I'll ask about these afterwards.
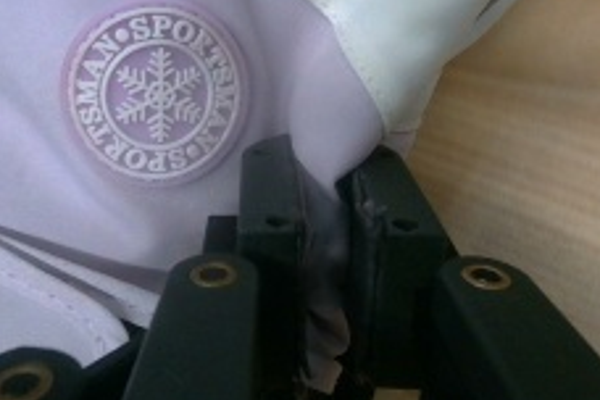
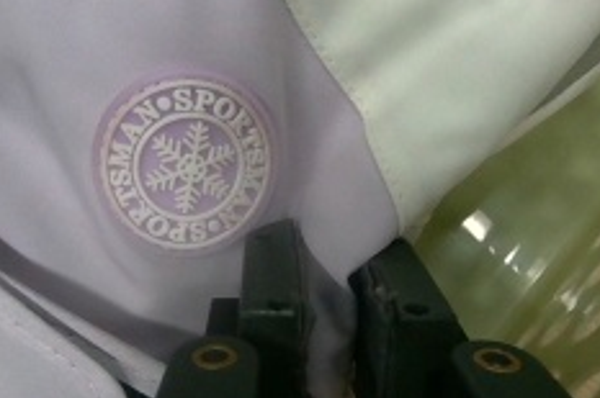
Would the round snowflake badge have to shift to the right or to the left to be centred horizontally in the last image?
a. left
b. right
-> b
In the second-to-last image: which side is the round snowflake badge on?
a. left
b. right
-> a
